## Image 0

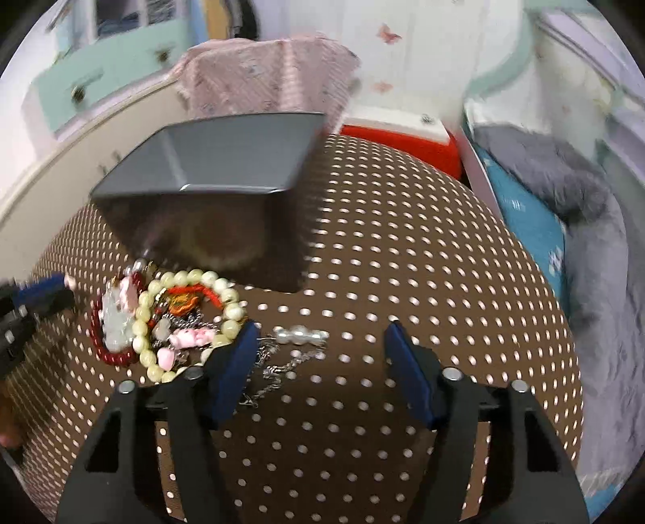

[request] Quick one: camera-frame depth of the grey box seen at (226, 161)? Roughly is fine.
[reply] 10 cm.
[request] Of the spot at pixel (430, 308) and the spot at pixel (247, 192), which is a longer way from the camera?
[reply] The spot at pixel (430, 308).
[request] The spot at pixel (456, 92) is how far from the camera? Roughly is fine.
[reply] 103 cm.
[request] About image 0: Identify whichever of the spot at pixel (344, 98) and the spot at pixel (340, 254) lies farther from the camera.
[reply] The spot at pixel (344, 98).
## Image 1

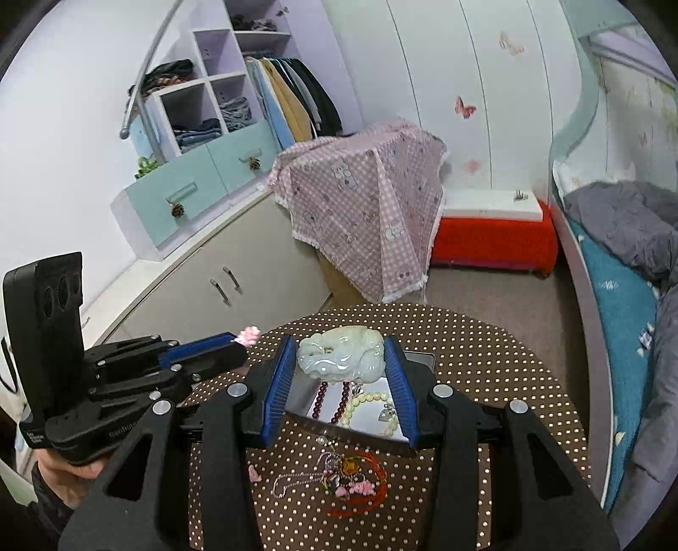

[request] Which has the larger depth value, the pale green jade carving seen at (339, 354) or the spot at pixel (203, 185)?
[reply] The spot at pixel (203, 185).
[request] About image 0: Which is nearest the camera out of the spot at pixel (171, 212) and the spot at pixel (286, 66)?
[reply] The spot at pixel (171, 212).
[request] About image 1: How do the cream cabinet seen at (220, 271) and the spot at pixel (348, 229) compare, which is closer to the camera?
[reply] The cream cabinet seen at (220, 271).
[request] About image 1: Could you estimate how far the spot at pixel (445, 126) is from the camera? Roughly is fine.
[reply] 120 cm.
